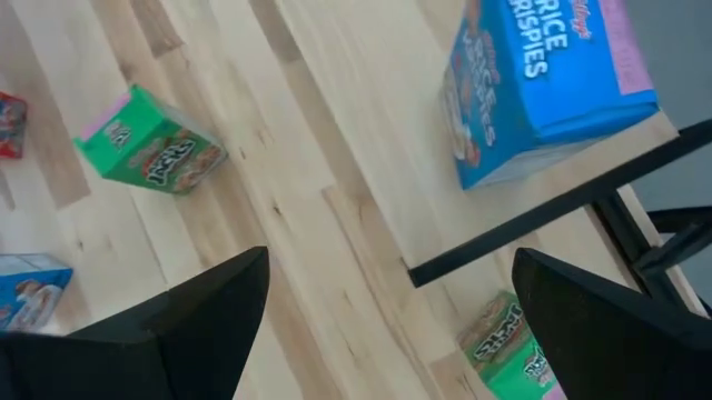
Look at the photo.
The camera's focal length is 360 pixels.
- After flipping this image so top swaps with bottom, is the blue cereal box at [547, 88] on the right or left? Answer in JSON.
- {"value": "right"}
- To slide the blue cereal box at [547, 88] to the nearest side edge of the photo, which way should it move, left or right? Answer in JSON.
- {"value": "right"}
